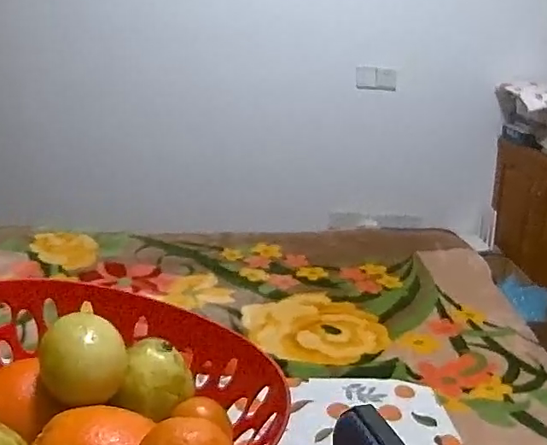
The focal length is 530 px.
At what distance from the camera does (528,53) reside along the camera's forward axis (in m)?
2.08

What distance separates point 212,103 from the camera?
6.846 ft

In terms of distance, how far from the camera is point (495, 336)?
106.8 cm

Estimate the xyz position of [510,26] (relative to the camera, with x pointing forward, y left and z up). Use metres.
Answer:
(2.047, -1.100, 0.841)

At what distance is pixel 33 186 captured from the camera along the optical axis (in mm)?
2134

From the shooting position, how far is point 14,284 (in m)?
0.34

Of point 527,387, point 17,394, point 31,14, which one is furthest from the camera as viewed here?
point 31,14

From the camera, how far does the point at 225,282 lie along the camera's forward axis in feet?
4.12

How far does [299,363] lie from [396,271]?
1.674ft

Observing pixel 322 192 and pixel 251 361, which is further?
pixel 322 192

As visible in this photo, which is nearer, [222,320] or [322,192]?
[222,320]

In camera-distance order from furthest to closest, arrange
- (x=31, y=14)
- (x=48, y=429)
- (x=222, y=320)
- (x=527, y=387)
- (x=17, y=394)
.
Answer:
(x=31, y=14)
(x=222, y=320)
(x=527, y=387)
(x=17, y=394)
(x=48, y=429)

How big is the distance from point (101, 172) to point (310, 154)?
0.88 meters

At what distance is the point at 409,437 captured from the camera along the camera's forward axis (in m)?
0.37

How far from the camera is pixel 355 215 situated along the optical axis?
2287 millimetres

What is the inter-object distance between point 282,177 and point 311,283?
994 mm

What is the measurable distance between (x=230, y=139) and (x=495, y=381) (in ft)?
4.94

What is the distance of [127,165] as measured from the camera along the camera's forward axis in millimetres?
2140

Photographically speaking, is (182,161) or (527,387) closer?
(527,387)

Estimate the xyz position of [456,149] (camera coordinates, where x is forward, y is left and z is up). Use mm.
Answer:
(2212, -824, 315)

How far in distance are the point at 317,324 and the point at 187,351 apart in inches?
30.26

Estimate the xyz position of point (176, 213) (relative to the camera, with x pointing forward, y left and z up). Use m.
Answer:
(2.225, 0.415, 0.041)

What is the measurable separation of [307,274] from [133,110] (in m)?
1.15
